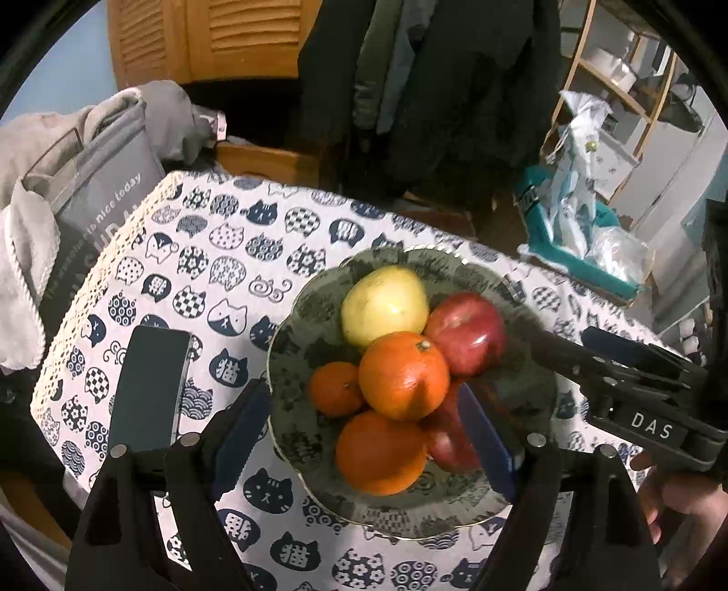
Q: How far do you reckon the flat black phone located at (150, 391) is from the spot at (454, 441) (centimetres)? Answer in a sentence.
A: The flat black phone located at (150, 391) and the spot at (454, 441) are 25.8 centimeters apart.
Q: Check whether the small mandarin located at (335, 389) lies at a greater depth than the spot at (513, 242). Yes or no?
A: no
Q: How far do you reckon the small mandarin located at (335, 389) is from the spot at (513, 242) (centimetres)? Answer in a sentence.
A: The spot at (513, 242) lies at a distance from the small mandarin located at (335, 389) of about 46.7 centimeters.
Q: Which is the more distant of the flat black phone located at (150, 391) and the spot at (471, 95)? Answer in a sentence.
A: Of the flat black phone located at (150, 391) and the spot at (471, 95), the camera is farther from the spot at (471, 95).
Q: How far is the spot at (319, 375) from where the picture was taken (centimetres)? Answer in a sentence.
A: The spot at (319, 375) lies at roughly 20.9 centimeters from the camera.
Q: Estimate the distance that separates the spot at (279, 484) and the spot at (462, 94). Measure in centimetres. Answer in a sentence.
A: The direct distance between the spot at (279, 484) and the spot at (462, 94) works out to 53.3 centimeters.
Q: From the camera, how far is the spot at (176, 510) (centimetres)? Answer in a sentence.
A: Relative to the camera, the spot at (176, 510) sits at a depth of 4.3 centimeters.
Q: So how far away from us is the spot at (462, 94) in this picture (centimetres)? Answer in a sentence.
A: The spot at (462, 94) has a depth from the camera of 31.5 centimeters.
